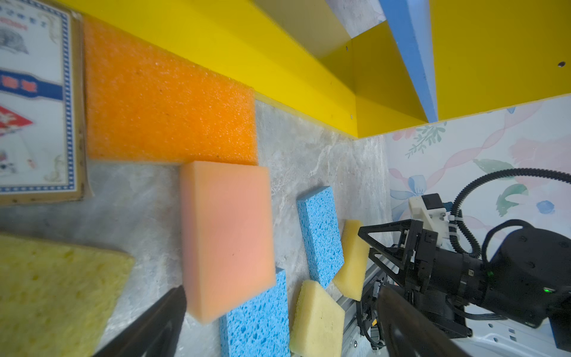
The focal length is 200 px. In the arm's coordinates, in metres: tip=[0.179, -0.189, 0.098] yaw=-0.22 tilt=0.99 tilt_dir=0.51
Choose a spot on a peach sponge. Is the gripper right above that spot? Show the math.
Peach sponge: pixel (227, 234)
Going straight down, the gripper lands at: (210, 273)
Offset right in the picture ≈ 0.012 m
Offset up in the picture ≈ 0.022 m
Picture right, in the arm's axes = (cos(yaw), sin(yaw)) = (cos(-0.22), sin(-0.22)) = (0.976, -0.218)
Picture up, in the arm's axes = (-sin(yaw), cos(yaw)) = (0.218, 0.976)
Move = offset right · picture right + offset up · picture up = 0.012 · (0.976, -0.218) + 0.022 · (0.218, 0.976) = (0.017, 0.019) m
New position = tip + move = (0.179, -0.189) + (0.017, 0.019) = (0.196, -0.170) m
Length of the move = √(0.017² + 0.019²) = 0.025 m
Lined up (within 0.02 m)? 0.025 ≥ 0.02, so no
